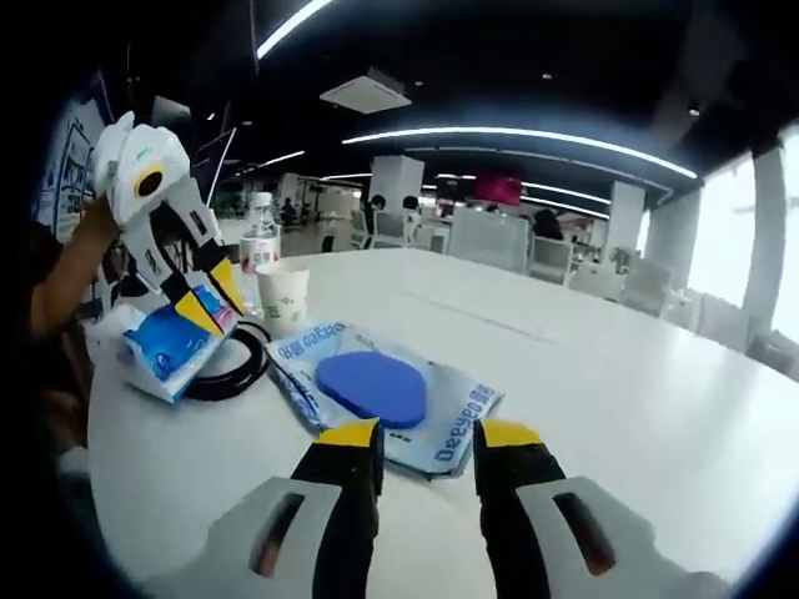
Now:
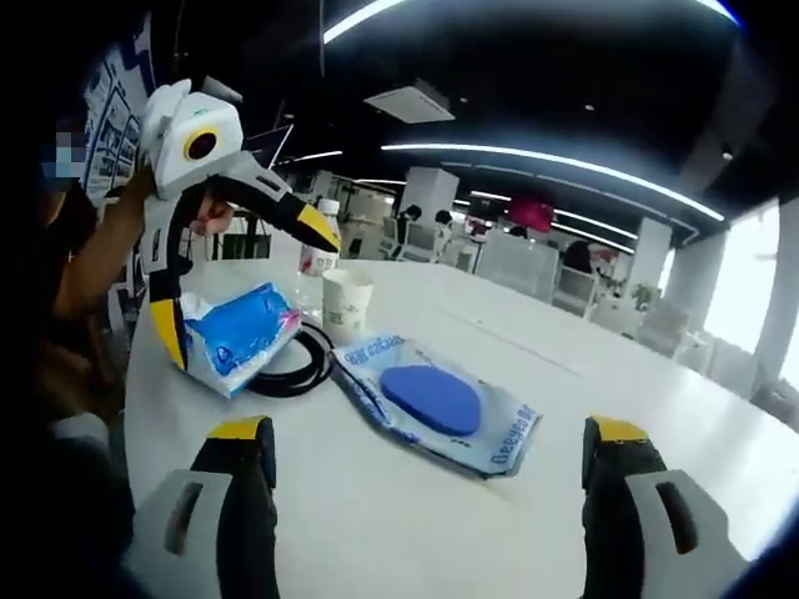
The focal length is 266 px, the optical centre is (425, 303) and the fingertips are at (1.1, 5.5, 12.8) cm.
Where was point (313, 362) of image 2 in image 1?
[252, 359]
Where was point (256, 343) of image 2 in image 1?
[192, 346]
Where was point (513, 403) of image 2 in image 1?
[466, 384]
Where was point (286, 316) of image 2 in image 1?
[220, 315]
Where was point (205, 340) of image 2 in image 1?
[142, 349]
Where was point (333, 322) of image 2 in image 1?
[272, 316]
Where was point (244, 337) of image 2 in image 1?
[181, 341]
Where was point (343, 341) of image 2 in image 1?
[281, 334]
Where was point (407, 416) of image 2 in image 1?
[342, 410]
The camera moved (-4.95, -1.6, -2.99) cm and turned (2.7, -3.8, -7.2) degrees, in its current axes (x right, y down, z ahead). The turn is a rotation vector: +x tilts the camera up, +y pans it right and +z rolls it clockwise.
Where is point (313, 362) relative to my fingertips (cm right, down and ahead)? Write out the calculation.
Same point in image 1: (252, 359)
Lens distortion: too large to triangulate
Depth by eye ≈ 26.4 cm
Right of the camera ≈ -12.0 cm
Down from the camera ≈ 6.4 cm
From the fingertips = (right, down, depth) - fingertips = (-12.0, 6.4, 26.4) - (1.1, 5.5, 12.8) = (-13.1, 0.9, 13.6) cm
Would the fingertips close on that exact spot? no
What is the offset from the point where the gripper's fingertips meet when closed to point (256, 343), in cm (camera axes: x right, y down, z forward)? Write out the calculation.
Same point in image 1: (192, 346)
Lens distortion: too large to triangulate
Depth by eye ≈ 21.1 cm
Right of the camera ≈ -15.9 cm
Down from the camera ≈ 3.8 cm
From the fingertips = (right, down, depth) - fingertips = (-15.9, 3.8, 21.1) - (1.1, 5.5, 12.8) = (-17.0, -1.7, 8.3) cm
Would the fingertips close on that exact spot? no
